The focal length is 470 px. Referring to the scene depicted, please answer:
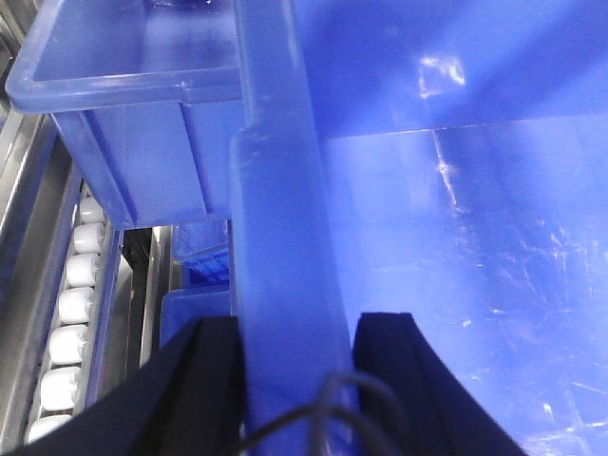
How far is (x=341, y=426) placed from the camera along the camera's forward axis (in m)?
0.088

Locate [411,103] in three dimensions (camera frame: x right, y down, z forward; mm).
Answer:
(75, -65, 295)

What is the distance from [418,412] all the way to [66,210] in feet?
1.786

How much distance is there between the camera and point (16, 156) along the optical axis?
0.548 m

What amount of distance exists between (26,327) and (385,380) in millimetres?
413

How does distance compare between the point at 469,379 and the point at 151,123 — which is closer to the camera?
the point at 469,379

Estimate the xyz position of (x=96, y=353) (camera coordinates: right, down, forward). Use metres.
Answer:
(-0.167, 0.126, 0.402)

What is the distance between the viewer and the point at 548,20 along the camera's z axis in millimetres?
287

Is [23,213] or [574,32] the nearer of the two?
[574,32]

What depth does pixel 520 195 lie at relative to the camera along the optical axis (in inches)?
11.93

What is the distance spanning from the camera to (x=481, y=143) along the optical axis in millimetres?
316

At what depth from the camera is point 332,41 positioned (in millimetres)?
259

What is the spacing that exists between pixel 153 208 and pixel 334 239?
182 mm

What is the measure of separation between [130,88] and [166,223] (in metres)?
0.160

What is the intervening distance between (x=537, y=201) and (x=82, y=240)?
394mm

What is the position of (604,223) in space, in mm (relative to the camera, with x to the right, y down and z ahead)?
(205, 11, 311)

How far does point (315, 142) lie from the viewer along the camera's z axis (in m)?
0.135

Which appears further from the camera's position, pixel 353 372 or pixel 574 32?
pixel 574 32

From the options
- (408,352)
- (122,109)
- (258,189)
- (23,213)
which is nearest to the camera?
(408,352)

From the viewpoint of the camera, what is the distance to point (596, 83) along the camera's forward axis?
0.320m

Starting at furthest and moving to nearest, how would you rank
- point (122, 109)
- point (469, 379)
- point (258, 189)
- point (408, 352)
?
point (122, 109) → point (469, 379) → point (258, 189) → point (408, 352)

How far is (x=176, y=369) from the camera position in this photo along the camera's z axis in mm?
86

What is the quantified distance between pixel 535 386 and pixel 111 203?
34.4 centimetres
